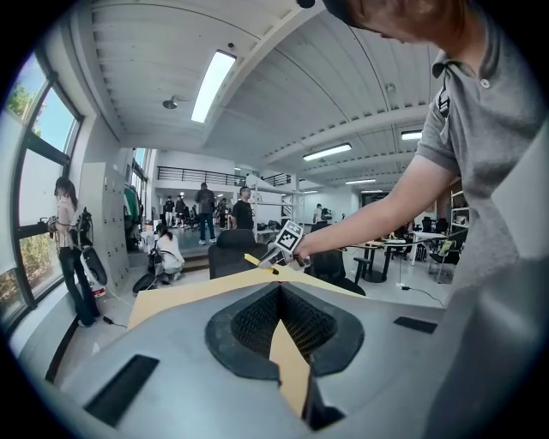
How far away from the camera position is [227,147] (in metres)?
3.108

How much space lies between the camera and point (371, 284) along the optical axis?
1.867 meters

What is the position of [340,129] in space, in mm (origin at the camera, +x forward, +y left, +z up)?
(2118, -1242, 1774)

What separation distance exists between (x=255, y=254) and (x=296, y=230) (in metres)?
0.782

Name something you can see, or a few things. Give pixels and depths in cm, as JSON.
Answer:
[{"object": "table", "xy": [171, 300], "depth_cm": 49.8}, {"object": "utility knife", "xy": [255, 261], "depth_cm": 48.1}]

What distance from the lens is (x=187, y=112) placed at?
1601 mm

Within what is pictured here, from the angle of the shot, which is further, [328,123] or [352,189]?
[352,189]

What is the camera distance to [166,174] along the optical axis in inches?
221.59

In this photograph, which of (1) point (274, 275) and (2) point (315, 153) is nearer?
(1) point (274, 275)

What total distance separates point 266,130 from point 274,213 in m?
4.519

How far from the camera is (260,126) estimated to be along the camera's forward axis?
2316mm

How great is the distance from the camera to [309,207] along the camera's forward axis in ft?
18.066

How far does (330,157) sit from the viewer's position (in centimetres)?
368.9

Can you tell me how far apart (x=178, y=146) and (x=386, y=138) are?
4.746 metres

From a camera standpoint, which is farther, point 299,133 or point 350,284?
point 299,133

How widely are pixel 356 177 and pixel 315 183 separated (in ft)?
6.051

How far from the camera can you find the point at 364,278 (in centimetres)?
206.1

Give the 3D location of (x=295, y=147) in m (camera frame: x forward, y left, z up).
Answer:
(2.994, -0.439, 1.797)
